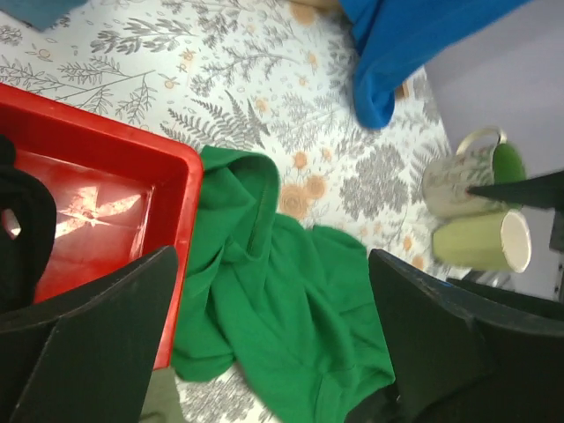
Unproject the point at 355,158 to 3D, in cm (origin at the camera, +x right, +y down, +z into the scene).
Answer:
(11.3, -7.9, 48.3)

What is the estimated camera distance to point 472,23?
0.365 metres

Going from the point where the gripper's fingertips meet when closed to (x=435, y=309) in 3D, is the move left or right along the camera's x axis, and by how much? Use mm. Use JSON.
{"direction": "right", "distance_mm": 43}

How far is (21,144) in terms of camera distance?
26.6 cm

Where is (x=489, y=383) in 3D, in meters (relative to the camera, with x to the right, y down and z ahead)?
(0.042, 0.033, 0.066)

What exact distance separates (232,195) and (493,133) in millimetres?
470

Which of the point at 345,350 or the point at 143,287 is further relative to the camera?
the point at 345,350

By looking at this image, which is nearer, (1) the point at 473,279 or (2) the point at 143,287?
(2) the point at 143,287

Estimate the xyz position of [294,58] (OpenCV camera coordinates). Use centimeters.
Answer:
(2.6, -20.2, 44.6)

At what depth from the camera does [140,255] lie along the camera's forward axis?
312mm

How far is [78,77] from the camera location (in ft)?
1.009

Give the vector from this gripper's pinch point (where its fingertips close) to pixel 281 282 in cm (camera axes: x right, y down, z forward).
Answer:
(0.8, 4.9, 19.5)

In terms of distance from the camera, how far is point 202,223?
0.279 metres

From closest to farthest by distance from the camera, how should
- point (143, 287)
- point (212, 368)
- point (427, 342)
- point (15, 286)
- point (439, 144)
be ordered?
point (427, 342) → point (143, 287) → point (15, 286) → point (212, 368) → point (439, 144)

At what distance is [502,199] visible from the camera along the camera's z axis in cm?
31.9

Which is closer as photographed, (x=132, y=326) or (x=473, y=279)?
(x=132, y=326)

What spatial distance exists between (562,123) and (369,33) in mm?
327

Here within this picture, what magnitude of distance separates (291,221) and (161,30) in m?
0.242

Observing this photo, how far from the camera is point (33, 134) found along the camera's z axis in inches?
9.82

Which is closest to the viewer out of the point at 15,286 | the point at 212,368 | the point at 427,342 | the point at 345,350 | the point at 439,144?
the point at 427,342

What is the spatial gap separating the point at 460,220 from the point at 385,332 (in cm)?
46.6

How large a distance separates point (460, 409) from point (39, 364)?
0.090m

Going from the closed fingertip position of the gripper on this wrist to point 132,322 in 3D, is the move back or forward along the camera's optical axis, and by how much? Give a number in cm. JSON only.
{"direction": "back", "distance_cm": 4.3}

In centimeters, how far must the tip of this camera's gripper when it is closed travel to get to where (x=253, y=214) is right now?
17.8

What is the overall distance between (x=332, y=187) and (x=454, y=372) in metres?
0.383

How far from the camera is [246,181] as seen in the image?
33.9 cm

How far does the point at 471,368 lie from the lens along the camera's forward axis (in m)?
0.072
